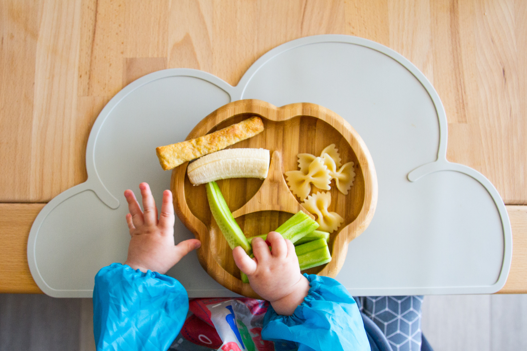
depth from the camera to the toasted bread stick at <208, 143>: 0.337 m
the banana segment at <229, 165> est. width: 0.025 m
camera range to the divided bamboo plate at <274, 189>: 0.341 m
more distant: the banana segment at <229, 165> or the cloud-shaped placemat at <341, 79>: The cloud-shaped placemat
